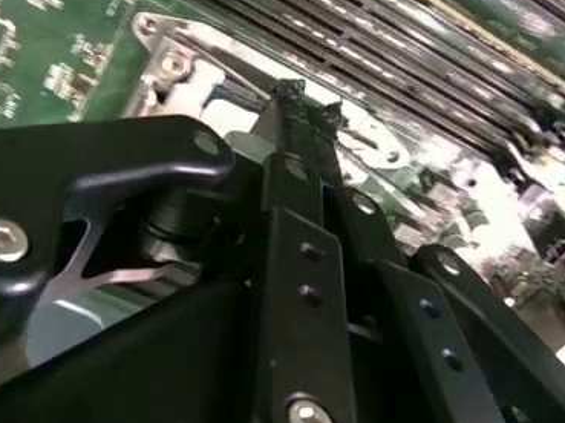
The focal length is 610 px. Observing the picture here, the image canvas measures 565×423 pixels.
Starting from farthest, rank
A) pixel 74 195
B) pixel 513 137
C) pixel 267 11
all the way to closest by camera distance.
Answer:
pixel 513 137, pixel 267 11, pixel 74 195

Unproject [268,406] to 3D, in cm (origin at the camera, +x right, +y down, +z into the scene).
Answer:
(-0.2, 2.0, 6.4)

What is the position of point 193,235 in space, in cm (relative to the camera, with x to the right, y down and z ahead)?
(-1.6, 0.4, 10.9)

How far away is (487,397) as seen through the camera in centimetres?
8.1

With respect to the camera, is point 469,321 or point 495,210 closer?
point 469,321

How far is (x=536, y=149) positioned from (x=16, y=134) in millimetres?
164

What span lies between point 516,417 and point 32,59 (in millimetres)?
169

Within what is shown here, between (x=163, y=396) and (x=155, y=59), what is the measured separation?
138 mm

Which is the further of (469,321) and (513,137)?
(513,137)

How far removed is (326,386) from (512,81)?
156mm

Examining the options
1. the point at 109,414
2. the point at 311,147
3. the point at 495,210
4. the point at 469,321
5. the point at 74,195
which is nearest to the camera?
the point at 109,414

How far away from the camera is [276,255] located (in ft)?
0.288

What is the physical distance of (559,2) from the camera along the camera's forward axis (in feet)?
0.569

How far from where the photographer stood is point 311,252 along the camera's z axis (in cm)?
9.4

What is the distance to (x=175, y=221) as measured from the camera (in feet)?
0.349

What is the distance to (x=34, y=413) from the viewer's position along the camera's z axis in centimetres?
5.8

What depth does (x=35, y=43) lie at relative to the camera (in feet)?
0.609

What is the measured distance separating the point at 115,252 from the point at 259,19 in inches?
3.97

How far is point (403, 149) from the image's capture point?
212 mm

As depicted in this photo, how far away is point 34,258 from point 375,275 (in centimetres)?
5.3

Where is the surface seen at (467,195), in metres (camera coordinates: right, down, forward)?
(0.067, -0.006, 0.225)

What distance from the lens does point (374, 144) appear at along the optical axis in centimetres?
20.9

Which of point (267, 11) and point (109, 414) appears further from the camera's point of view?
point (267, 11)
